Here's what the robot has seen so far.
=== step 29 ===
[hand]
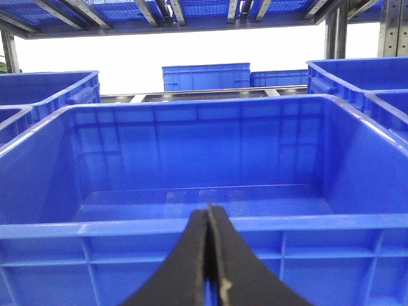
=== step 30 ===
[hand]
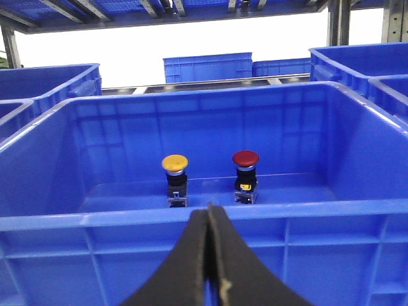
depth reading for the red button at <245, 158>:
46.4cm
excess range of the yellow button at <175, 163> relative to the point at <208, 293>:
36.2cm
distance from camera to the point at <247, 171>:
46.1cm
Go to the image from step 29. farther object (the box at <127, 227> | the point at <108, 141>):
The point at <108, 141>
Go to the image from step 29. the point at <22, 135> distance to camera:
39.0cm
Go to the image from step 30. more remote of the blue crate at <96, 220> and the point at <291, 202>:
The point at <291, 202>
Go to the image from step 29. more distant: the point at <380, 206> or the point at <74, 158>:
The point at <74, 158>
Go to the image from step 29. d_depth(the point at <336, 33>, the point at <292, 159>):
136.1cm
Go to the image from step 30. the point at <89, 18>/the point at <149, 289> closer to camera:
The point at <149, 289>
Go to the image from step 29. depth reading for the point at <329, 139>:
48.3cm
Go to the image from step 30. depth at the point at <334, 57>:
79.7cm
